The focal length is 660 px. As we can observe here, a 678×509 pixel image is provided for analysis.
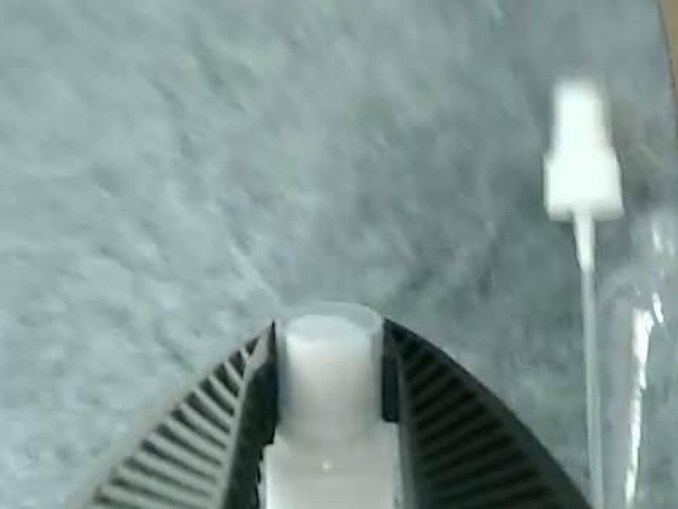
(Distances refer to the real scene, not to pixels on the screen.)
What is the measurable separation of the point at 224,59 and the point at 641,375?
166 millimetres

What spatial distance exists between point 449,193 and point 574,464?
91 mm

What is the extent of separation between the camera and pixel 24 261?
226 mm

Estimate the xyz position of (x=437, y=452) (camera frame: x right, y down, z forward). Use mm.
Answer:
(15, 30, 99)

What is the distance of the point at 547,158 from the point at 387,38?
6.4 cm

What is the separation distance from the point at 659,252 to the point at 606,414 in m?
0.052

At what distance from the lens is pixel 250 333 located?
0.693 ft

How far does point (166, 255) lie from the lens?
0.717 ft

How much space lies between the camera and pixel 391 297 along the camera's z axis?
0.683 ft

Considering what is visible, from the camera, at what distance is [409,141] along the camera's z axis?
0.212 m

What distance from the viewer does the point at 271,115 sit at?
0.714ft

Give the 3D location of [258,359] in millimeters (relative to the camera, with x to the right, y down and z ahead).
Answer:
(-15, 19, 122)

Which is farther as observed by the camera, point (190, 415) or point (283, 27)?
point (283, 27)

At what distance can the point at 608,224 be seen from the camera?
202 millimetres

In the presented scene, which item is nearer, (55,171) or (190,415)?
(190,415)

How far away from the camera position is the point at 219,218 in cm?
21.7

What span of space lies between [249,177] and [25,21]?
0.097 meters

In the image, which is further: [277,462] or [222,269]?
[222,269]

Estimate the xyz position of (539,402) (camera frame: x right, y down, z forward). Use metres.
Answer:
(0.061, 0.045, 0.201)

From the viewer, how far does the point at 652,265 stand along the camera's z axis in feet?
0.656

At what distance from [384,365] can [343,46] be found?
0.125 m
